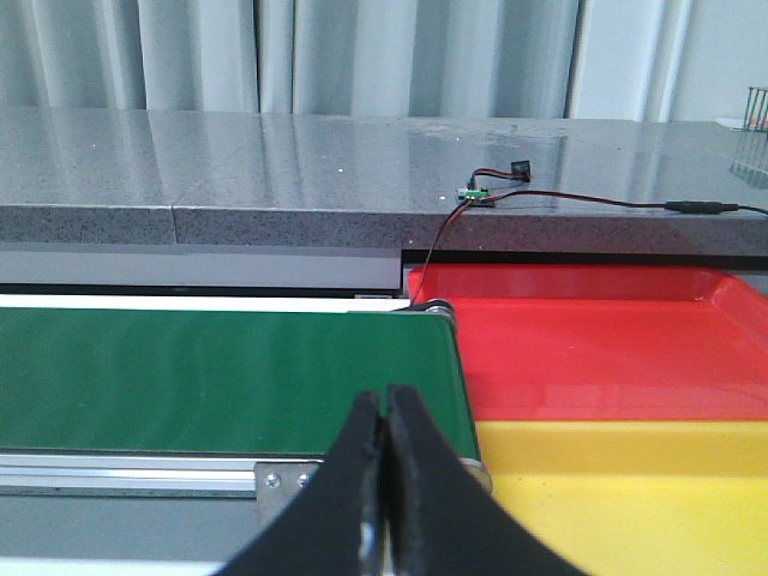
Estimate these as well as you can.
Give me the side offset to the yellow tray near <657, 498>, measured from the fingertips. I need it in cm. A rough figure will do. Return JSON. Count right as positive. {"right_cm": 16}
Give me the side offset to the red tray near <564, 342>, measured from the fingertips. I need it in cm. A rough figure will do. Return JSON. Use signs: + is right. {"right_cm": 16}
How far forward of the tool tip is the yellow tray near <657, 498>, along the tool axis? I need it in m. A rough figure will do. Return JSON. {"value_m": 0.19}
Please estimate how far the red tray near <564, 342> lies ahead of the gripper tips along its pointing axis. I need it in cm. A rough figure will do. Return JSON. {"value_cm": 38}
